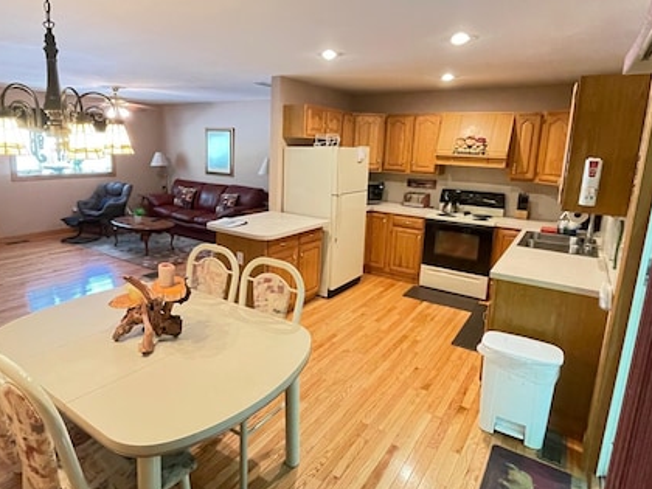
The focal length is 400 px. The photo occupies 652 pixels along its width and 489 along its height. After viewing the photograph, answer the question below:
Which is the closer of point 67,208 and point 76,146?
point 76,146

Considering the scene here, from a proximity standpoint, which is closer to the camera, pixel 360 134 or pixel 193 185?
pixel 360 134

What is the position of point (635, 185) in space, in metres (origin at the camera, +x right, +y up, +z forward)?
(1.44, 0.29, 1.99)

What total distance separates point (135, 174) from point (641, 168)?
7.95 meters

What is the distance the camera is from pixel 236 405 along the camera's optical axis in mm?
1434

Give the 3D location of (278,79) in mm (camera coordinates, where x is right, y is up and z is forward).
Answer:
(-535, 1799, 4179)

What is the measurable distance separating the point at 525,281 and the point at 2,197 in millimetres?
7217

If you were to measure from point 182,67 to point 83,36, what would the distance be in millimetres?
1207

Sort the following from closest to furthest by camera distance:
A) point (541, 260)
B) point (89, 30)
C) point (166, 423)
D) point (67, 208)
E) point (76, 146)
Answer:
point (166, 423) < point (76, 146) < point (89, 30) < point (541, 260) < point (67, 208)

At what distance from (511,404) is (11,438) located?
2470mm

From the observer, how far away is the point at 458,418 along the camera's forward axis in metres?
2.66

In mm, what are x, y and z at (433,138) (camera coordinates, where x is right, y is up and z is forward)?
(1302, 1324, 4980)

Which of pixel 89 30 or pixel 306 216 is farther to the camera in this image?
pixel 306 216

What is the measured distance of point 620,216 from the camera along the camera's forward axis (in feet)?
7.51

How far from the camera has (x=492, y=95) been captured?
488 centimetres

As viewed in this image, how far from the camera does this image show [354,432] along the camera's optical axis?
246 cm

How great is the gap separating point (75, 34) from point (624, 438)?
139 inches

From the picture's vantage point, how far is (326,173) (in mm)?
4188

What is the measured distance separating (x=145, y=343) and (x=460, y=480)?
5.73 feet

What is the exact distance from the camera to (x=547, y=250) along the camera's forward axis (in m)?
3.34

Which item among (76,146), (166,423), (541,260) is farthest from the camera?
(541,260)

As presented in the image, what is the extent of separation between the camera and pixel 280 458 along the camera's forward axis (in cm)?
223

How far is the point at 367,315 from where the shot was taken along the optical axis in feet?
13.3
